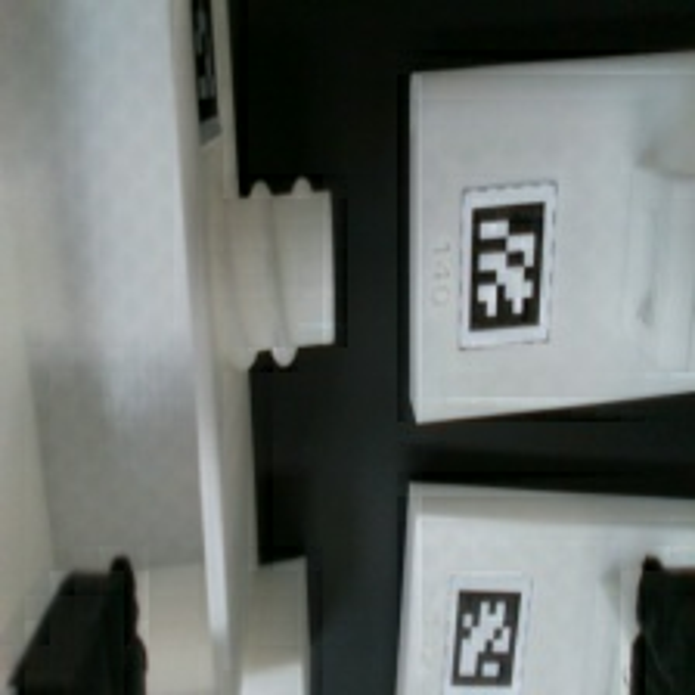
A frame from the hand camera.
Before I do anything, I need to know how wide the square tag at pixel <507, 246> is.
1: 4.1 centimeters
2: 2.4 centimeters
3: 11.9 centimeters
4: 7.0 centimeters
2
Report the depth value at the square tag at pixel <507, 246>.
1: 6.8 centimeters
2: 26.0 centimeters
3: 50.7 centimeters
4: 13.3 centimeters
4
